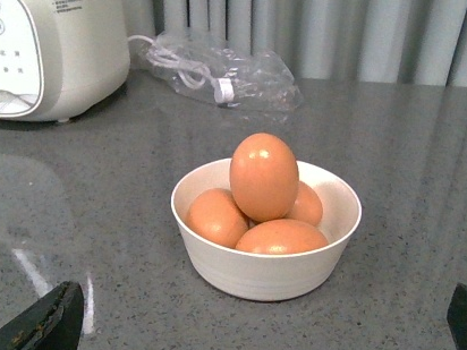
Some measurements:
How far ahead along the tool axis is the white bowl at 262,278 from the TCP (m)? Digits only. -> 0.120
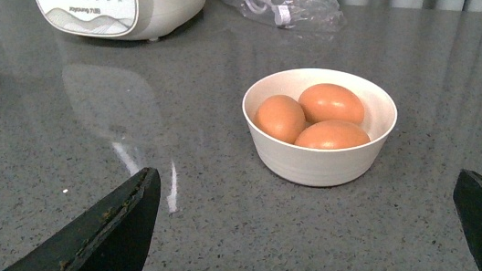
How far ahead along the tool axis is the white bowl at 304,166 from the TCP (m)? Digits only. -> 0.118
